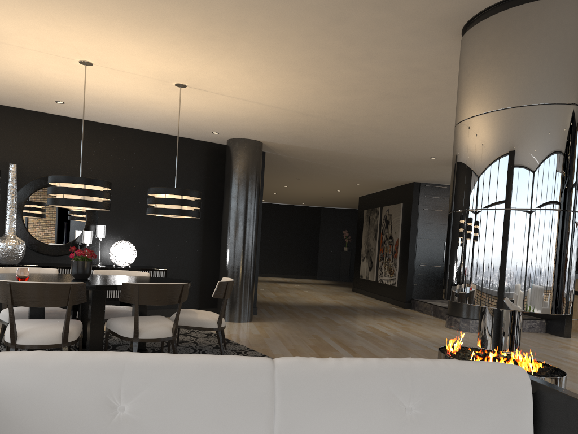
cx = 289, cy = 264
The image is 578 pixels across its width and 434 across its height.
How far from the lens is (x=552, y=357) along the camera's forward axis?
6.26 metres

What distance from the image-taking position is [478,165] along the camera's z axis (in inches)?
122

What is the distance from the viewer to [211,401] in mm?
1593

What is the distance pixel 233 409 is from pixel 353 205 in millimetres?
16232

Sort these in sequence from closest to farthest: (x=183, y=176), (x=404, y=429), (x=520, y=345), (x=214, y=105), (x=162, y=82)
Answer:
1. (x=404, y=429)
2. (x=520, y=345)
3. (x=162, y=82)
4. (x=214, y=105)
5. (x=183, y=176)

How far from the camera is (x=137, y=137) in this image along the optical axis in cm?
718

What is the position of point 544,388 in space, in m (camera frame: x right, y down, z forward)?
(0.91, 0.44, 1.78)

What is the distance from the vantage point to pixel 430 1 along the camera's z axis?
3.06 meters

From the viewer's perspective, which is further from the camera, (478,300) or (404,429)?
(478,300)

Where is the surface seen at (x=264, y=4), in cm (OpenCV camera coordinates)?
(-16, -168, 322)

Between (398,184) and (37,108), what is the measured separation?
753 cm

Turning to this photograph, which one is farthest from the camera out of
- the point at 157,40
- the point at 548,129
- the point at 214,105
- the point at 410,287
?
the point at 410,287

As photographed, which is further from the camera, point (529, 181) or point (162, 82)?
point (162, 82)

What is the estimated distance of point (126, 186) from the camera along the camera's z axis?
7.14 m

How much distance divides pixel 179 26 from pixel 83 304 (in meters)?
2.71

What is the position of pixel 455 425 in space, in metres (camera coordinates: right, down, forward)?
(0.58, 0.56, 1.75)

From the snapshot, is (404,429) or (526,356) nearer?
(404,429)

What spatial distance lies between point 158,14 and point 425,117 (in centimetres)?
329

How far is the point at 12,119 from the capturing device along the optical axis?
6327 mm

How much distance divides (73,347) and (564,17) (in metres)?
4.96

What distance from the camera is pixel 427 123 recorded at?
232 inches

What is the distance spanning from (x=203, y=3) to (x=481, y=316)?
273cm

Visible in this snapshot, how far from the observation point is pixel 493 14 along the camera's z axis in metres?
3.07
